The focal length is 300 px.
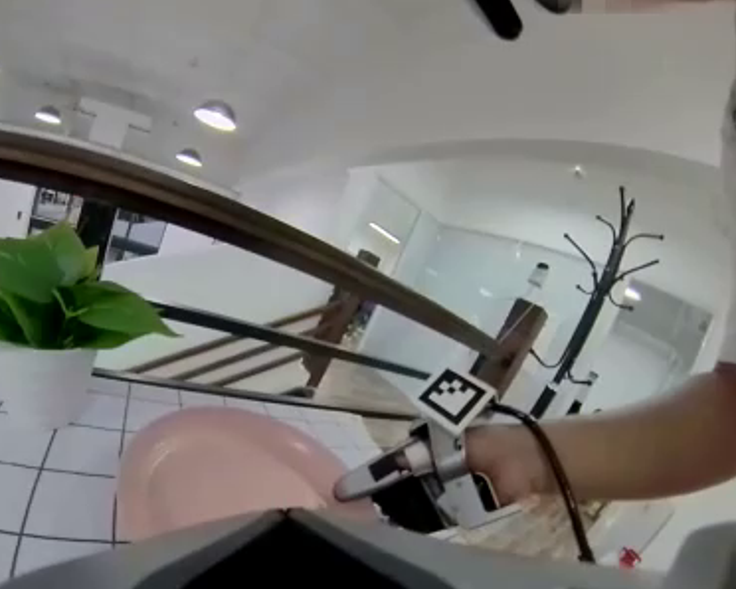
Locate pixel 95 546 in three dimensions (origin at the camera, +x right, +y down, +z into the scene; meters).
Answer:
(-0.172, 0.164, 0.094)

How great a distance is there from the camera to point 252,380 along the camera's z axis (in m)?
2.21

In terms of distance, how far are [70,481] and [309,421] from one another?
34.9 cm

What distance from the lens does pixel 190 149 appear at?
5151mm

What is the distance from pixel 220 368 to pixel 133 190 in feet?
6.26

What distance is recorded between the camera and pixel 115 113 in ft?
13.05

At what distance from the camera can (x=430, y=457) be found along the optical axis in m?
0.27

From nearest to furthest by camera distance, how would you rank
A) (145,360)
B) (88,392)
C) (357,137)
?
(88,392) < (145,360) < (357,137)

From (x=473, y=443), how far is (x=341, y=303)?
7.465 ft

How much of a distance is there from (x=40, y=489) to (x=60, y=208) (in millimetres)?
7937

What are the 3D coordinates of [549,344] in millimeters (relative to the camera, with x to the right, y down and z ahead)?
(1905, 439, 3052)

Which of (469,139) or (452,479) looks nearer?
(452,479)

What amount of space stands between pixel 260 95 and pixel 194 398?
4.88m

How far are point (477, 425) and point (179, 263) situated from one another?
2.02m

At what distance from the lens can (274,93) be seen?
3840 millimetres

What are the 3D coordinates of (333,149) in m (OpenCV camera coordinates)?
(-0.314, -1.618, 3.281)

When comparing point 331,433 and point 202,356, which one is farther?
point 202,356

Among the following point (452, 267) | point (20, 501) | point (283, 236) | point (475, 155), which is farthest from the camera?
point (452, 267)

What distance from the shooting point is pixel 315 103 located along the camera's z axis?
3566mm

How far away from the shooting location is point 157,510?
149 mm

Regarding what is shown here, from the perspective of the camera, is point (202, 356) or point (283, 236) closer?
point (283, 236)

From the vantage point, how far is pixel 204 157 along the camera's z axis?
5514 millimetres

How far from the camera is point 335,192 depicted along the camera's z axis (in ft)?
11.79
